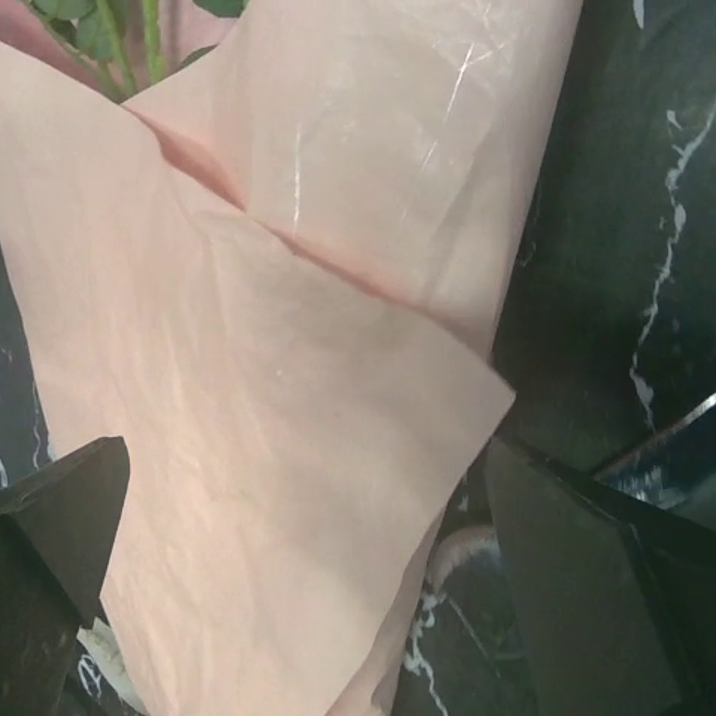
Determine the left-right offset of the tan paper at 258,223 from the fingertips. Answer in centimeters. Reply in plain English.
The side offset from the fingertips to the tan paper at 258,223 works out to 1.4 centimeters left.
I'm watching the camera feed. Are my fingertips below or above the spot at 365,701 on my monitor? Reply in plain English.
In the picture, the fingertips are above the spot at 365,701.
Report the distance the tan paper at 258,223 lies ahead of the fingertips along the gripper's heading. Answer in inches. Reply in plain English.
Projected onto the approach axis, the distance from the fingertips to the tan paper at 258,223 comes to 2.9 inches.
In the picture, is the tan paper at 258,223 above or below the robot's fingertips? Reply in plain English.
The tan paper at 258,223 appears above the robot's fingertips in the picture.
